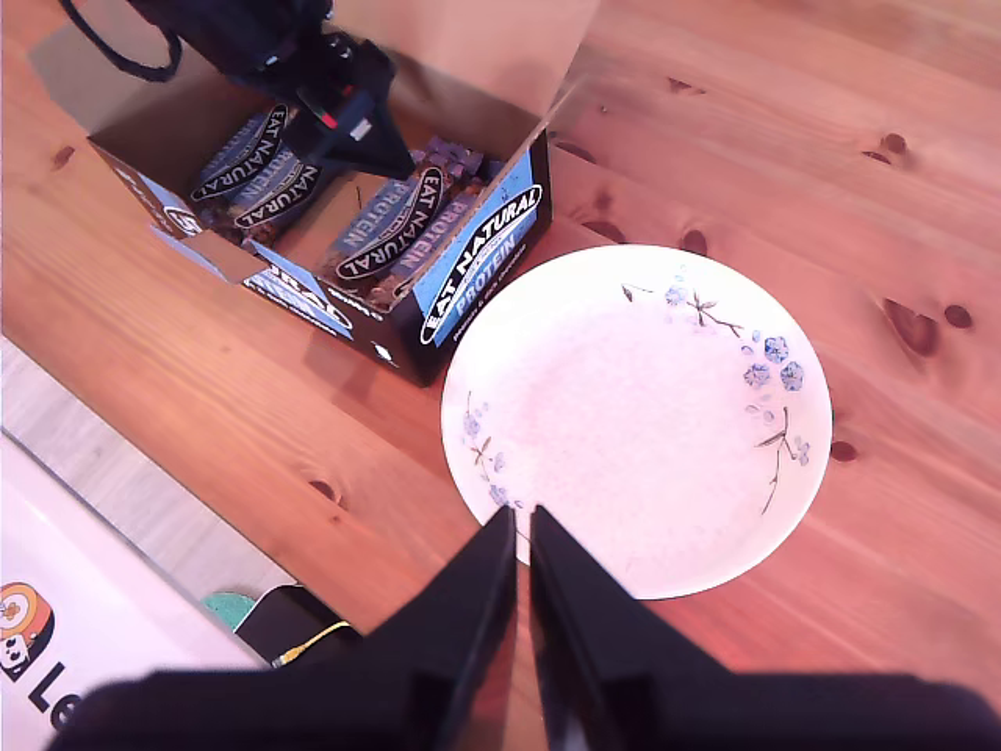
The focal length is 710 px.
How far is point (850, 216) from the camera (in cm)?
43.6
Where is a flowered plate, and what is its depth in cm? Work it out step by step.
Position in the image: (634, 390)
Edges: (453, 360), (823, 473)
Size in the image = sqrt((823 - 453)^2 + (473 - 360)^2) = 387 px
True size: about 19.2 cm
Depth = focal length * true size / size in the image = 710 * 19.2 / 387 = 35.2 cm
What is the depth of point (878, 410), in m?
0.380
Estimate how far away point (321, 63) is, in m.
0.313
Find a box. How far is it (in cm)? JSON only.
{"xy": [154, 132], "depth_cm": 46.7}
